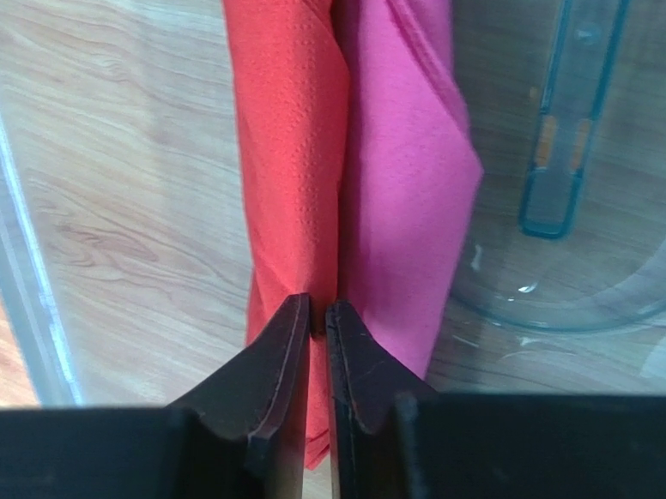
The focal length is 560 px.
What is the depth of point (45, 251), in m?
0.259
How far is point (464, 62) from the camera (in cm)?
14.7
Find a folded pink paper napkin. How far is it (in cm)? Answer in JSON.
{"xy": [407, 129], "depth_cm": 12.6}
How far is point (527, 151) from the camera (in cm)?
15.1
